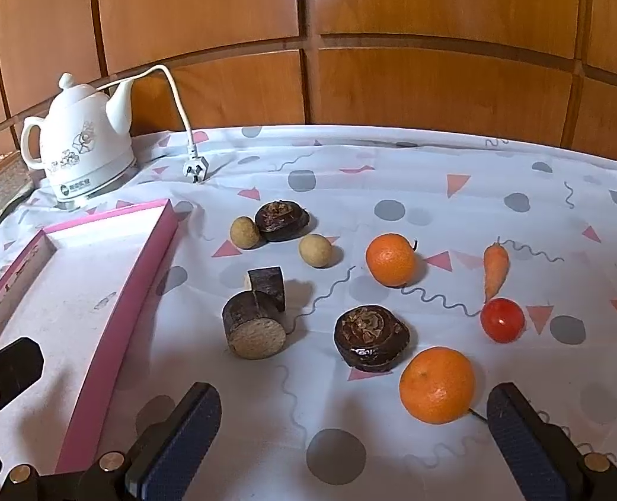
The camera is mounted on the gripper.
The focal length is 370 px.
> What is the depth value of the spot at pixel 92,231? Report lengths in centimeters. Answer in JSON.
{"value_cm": 35.1}
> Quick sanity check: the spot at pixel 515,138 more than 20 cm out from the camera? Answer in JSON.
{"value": true}
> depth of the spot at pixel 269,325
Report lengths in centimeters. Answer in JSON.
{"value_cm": 20.6}
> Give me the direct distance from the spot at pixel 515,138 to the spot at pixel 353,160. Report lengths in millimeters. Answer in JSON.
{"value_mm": 242}
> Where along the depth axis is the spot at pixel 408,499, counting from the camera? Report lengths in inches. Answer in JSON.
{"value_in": 5.3}
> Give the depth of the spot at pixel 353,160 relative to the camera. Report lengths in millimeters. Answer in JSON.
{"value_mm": 438}
